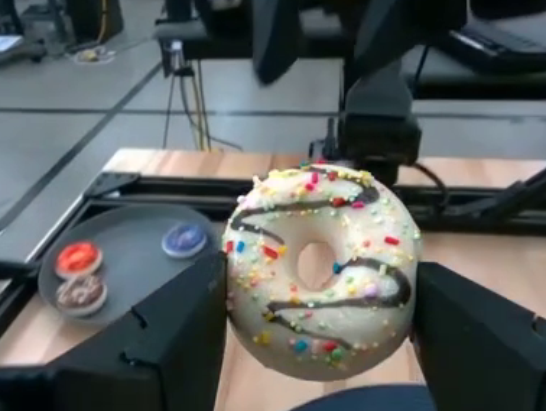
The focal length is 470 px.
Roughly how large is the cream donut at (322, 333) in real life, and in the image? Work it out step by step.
Actual size ≈ 4.8 cm
Edge pixels: (306, 378), (330, 165)
Apparent size = sqrt((330 - 306)^2 + (378 - 165)^2) = 214 px
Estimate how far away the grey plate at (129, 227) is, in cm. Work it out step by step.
Actual size ≈ 18.9 cm
Edge pixels: (49, 305), (188, 208)
Apparent size = sqrt((188 - 49)^2 + (305 - 208)^2) = 169 px
Depth = focal length * actual size / apparent size = 470 * 18.9 / 169 = 52.6 cm
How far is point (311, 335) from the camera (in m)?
0.092
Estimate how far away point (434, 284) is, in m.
0.089
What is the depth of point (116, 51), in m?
4.096
